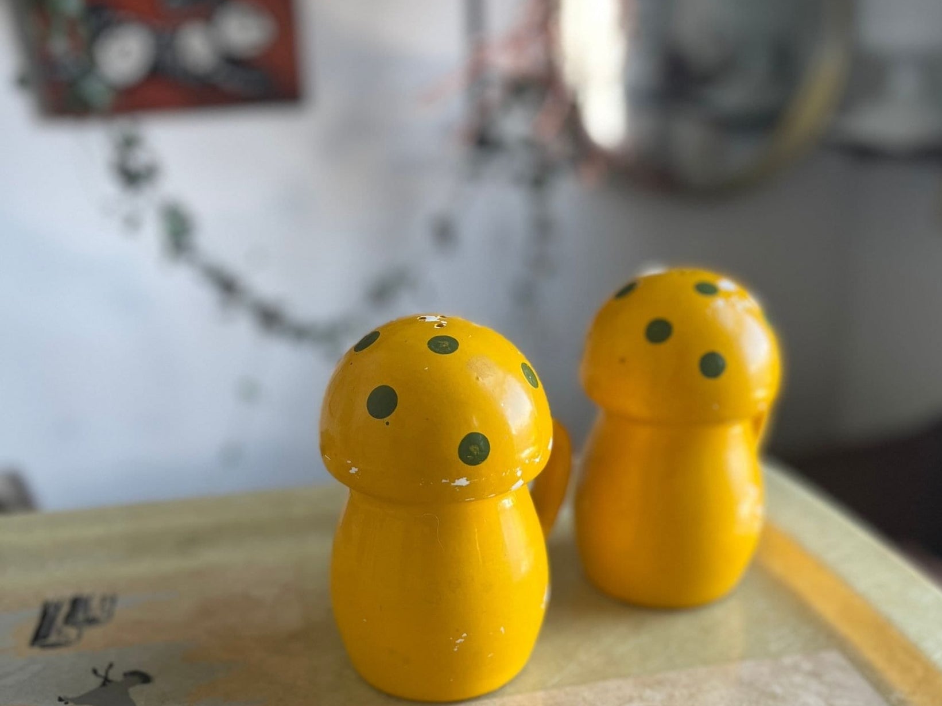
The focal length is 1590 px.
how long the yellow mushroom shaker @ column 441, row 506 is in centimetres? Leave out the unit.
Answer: 10.3
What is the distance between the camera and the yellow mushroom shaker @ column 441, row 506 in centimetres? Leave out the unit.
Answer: 42.4
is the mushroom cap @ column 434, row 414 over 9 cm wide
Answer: no
